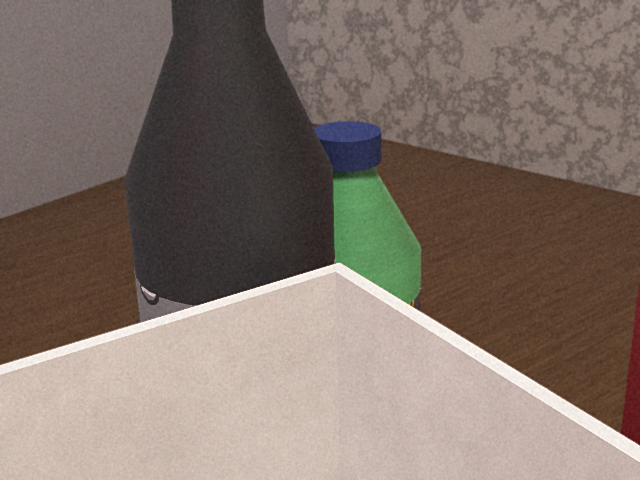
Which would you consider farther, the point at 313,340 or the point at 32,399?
the point at 313,340

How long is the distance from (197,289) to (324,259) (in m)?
0.05

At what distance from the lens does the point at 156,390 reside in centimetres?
27.8

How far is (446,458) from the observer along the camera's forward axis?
0.27 metres

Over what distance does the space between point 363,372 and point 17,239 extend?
2.86 metres

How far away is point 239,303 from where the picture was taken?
0.28 m

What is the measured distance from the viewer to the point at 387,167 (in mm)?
3527

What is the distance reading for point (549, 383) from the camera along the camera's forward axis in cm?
213.9

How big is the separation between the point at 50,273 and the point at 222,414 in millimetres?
2570

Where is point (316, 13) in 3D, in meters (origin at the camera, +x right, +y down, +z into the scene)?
(-0.014, -0.935, 3.869)

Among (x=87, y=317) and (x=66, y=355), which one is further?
(x=87, y=317)

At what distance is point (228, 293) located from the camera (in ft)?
1.05

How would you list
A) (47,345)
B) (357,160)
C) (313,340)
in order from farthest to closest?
(47,345), (357,160), (313,340)

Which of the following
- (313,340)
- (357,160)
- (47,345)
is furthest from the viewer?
(47,345)

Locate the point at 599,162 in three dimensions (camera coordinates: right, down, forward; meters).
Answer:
(0.969, -0.269, 3.250)

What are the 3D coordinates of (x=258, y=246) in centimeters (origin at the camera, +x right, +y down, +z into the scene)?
(-2.1, 0.2, 31.6)

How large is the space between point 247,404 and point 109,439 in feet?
0.15

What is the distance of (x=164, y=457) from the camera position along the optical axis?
0.943 ft

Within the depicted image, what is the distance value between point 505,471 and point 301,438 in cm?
8.7

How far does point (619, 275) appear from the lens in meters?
2.64

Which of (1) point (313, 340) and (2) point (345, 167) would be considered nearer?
(1) point (313, 340)

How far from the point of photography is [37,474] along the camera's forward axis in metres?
0.27
